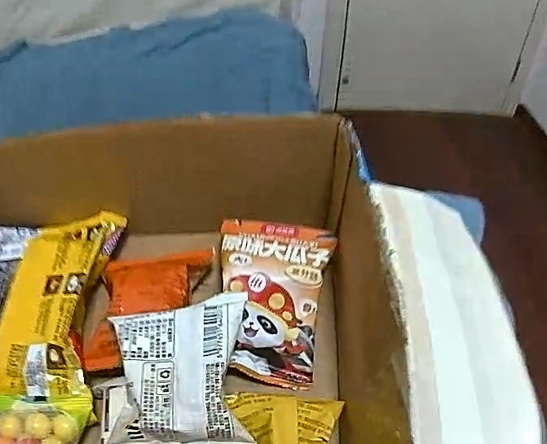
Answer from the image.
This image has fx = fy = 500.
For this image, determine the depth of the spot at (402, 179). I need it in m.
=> 1.98
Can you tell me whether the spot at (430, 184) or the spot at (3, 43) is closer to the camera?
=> spot at (3, 43)
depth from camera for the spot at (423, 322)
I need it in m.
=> 0.36
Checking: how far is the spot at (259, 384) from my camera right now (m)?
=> 0.32
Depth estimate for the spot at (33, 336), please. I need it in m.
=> 0.30
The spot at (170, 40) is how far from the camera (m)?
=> 1.47
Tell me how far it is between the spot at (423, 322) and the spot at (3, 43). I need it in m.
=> 1.69
